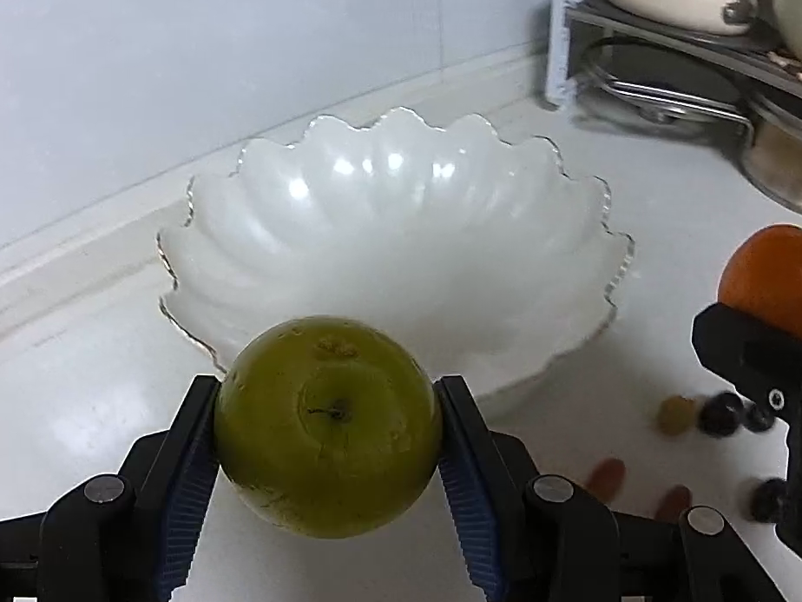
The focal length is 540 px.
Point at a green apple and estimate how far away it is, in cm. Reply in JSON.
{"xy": [325, 423], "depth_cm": 9.1}
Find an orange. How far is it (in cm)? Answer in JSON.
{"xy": [784, 274], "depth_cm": 9.8}
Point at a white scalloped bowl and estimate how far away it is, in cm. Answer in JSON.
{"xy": [451, 239], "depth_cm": 38.6}
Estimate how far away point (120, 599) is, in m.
0.057
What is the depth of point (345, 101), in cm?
47.0
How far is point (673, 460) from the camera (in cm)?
23.0
